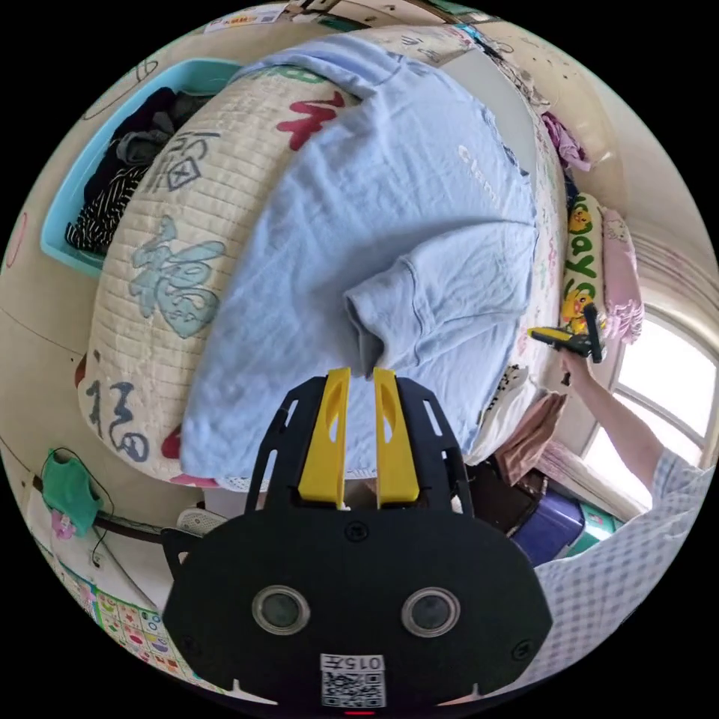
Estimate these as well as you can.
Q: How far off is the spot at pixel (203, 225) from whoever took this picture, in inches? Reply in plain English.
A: The depth of the spot at pixel (203, 225) is 5.2 inches.
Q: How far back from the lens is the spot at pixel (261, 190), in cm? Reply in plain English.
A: In camera coordinates, the spot at pixel (261, 190) has a depth of 14.8 centimeters.
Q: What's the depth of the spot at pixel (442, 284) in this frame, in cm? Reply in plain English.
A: Relative to the camera, the spot at pixel (442, 284) sits at a depth of 28.1 centimeters.
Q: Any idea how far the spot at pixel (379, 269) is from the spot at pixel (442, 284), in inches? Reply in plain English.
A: The spot at pixel (442, 284) lies at a distance from the spot at pixel (379, 269) of about 4.4 inches.
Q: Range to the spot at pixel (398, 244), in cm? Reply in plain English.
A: The z-distance from the camera to the spot at pixel (398, 244) is 22.8 centimeters.
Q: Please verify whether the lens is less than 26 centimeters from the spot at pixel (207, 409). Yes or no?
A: yes
